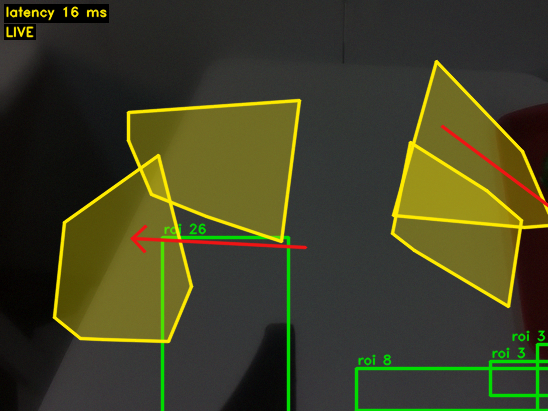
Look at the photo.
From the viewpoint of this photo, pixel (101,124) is 1024 mm away.
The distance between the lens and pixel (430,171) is 649 mm.
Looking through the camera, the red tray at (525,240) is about 564 mm away.
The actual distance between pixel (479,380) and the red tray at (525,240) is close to 173 mm.
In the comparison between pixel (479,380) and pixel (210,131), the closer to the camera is pixel (479,380).
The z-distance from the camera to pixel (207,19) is 798 mm.
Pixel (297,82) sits 793 mm from the camera.
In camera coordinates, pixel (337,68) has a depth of 808 mm.
